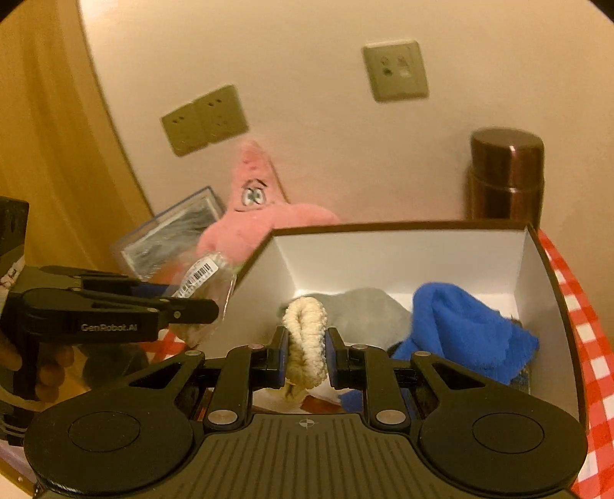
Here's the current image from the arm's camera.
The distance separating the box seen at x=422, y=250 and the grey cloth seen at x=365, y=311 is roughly 10 cm.
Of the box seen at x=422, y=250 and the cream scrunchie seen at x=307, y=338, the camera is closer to the cream scrunchie.
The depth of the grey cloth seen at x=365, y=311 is 34 cm.
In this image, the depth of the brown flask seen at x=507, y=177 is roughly 28 cm.
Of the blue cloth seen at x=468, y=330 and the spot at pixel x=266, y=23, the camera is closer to the blue cloth seen at x=468, y=330.
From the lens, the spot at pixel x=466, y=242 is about 30 cm away.
